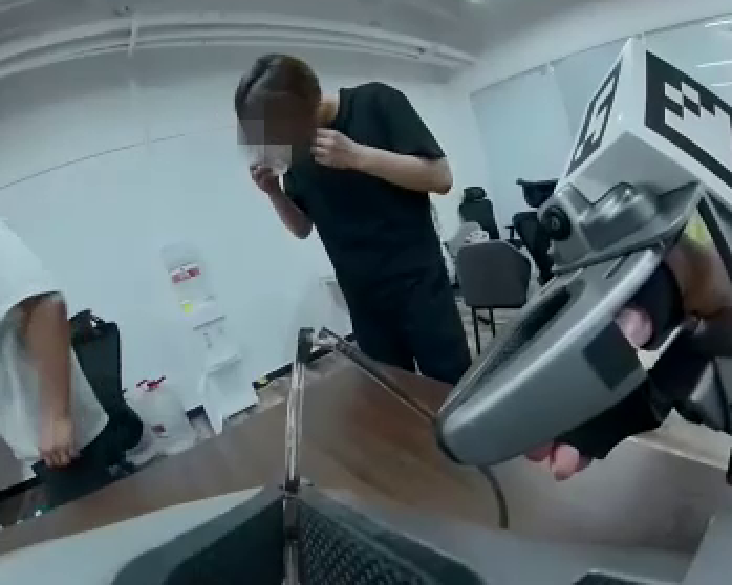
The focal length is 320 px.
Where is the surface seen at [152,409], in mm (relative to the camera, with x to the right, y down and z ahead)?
(-1273, 705, 1536)

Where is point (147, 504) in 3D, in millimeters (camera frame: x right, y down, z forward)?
(-340, 346, 362)

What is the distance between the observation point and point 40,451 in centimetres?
38.6

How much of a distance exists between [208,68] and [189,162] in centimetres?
88.0

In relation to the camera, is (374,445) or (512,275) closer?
(374,445)

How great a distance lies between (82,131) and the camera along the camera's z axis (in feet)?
5.077

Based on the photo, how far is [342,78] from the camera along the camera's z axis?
2.909 metres

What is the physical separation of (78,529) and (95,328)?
4.383 ft

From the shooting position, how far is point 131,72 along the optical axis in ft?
5.700

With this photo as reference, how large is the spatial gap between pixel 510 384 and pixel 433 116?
14.059 ft

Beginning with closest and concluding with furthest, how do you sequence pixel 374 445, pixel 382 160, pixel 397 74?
pixel 374 445, pixel 382 160, pixel 397 74

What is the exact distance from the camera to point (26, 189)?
4.292ft

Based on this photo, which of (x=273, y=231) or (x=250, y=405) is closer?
(x=250, y=405)

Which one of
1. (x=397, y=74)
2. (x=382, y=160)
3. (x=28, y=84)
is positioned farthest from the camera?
(x=397, y=74)

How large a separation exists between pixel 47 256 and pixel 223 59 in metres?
2.087

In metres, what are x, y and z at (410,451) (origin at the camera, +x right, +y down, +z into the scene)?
(0.074, 0.234, 0.445)

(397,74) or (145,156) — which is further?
(397,74)

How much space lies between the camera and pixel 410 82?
11.486ft

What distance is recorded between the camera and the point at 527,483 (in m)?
0.347

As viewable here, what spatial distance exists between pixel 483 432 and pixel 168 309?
228.5 centimetres

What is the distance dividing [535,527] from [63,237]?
252.1 centimetres

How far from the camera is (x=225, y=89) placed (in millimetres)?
2203

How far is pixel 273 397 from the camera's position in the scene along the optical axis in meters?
2.193
